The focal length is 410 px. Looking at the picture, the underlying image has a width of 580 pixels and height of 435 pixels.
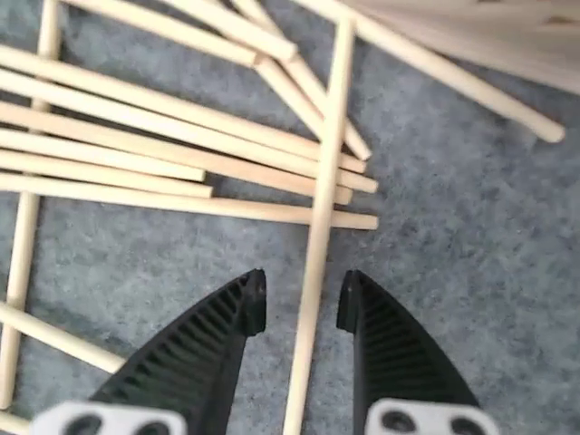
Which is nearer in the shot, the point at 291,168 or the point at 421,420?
the point at 421,420

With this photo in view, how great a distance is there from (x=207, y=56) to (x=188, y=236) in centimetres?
5.8

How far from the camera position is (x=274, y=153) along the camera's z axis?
0.126 metres

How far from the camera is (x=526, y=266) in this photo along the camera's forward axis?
0.135 metres

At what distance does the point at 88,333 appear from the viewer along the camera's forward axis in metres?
0.144

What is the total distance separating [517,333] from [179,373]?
0.112 m

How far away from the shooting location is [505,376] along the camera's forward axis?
0.464 ft

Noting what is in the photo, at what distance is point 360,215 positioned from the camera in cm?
13.1

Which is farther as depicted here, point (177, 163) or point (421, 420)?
point (177, 163)

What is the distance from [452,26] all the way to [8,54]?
130 millimetres

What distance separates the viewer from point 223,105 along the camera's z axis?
0.130 meters

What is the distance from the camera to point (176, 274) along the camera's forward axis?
13.9cm

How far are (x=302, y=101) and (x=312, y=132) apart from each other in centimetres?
1.1

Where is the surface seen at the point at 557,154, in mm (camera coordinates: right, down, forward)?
(81, -20, 129)

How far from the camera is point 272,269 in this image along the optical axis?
0.138 metres

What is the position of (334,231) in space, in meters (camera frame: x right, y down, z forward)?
(0.012, 0.005, 0.136)

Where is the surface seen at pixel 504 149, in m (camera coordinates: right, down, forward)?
(0.065, -0.022, 0.129)

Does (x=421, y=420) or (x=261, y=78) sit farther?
(x=261, y=78)

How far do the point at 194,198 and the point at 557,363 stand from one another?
0.135 meters

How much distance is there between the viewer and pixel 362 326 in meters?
0.102

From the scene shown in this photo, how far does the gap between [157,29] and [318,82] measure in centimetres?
4.9
